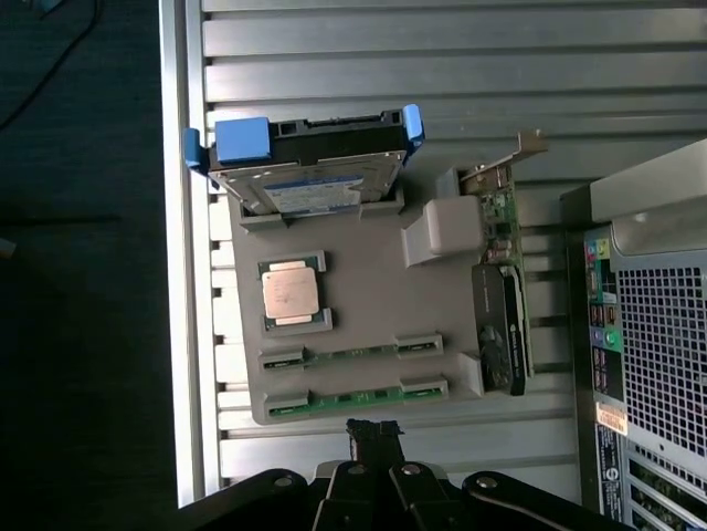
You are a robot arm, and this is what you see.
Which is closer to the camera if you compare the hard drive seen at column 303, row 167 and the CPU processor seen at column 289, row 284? The hard drive
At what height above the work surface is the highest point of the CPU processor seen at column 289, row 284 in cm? 2.4 centimeters
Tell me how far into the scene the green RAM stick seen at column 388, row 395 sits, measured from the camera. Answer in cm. 34.5 centimeters
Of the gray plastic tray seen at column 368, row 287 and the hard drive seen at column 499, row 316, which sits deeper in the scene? The gray plastic tray
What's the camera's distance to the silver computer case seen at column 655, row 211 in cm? 28.1 centimeters
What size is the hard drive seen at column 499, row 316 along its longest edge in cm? 8.8 centimeters
